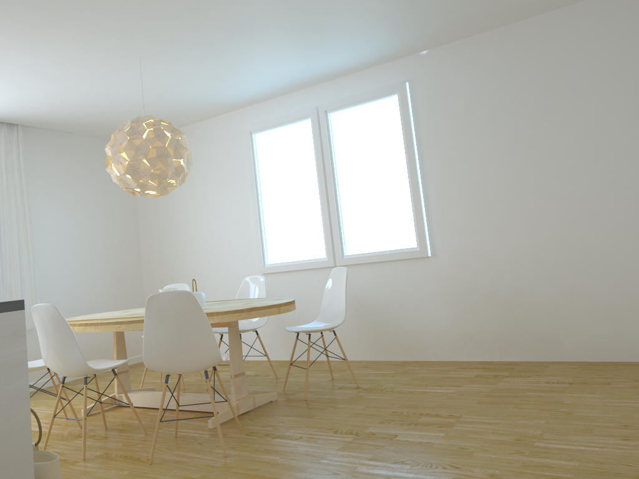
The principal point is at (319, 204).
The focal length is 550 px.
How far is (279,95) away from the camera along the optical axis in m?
5.72

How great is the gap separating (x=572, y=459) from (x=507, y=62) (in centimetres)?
313

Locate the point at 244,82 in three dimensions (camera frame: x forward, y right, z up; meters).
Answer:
(5.18, -0.70, 1.15)

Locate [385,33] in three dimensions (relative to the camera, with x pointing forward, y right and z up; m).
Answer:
(4.41, 0.53, 1.36)

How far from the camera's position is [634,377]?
357 cm

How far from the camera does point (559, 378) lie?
3730 mm

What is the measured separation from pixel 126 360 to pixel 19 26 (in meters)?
2.28

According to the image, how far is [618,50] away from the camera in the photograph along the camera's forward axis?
4.07 meters

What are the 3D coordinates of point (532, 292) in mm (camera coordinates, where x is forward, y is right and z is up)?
(4355, 1680, -691)

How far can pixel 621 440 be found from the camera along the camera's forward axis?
8.34 ft

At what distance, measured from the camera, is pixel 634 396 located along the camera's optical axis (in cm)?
317

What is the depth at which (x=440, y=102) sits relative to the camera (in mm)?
4802

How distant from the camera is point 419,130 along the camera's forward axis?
4900 millimetres

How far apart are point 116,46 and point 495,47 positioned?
2.99 m

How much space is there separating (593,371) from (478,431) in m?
1.44

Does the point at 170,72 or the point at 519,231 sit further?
the point at 170,72

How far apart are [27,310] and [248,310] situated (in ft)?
10.6

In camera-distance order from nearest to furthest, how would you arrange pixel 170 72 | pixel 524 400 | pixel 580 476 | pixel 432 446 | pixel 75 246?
pixel 580 476
pixel 432 446
pixel 524 400
pixel 170 72
pixel 75 246

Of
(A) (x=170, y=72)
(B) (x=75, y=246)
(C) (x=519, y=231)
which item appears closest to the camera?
(C) (x=519, y=231)

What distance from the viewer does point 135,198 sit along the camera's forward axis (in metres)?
6.91

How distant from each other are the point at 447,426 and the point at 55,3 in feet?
11.1

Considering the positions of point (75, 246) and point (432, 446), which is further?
point (75, 246)
